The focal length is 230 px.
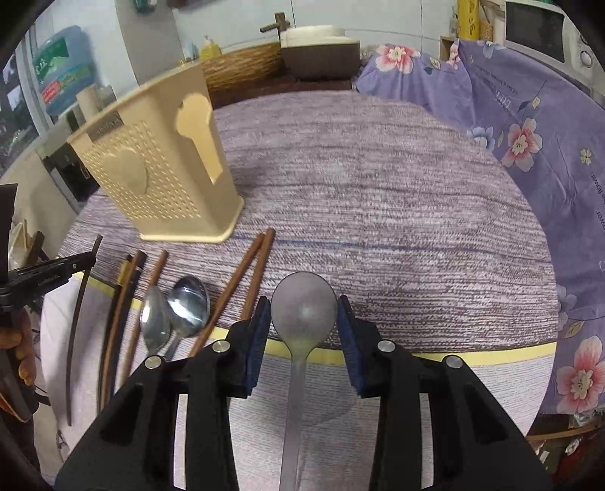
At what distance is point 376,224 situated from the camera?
20.2 centimetres

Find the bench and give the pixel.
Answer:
(378,196)

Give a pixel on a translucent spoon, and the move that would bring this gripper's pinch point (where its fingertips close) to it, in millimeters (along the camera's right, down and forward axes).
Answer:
[303, 308], offset (-1, -4, -14)

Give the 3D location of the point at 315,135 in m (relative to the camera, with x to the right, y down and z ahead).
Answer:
(0.018, -0.160, 0.319)

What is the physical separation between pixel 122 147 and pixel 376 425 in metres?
0.260

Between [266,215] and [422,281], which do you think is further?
[266,215]

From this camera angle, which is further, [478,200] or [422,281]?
[478,200]

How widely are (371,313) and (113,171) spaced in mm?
243

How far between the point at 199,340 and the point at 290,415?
9.3cm

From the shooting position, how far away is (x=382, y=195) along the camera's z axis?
222mm

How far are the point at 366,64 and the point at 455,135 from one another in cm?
45.0

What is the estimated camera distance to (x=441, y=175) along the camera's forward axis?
0.755 ft

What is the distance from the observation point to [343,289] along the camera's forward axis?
168mm

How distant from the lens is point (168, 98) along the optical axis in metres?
0.107

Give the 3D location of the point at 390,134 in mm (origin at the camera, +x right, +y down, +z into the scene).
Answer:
(129, -161, 299)

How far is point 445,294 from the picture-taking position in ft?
0.482

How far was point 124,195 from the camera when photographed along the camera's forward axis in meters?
0.176

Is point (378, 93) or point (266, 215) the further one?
point (378, 93)

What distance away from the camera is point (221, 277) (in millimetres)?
189
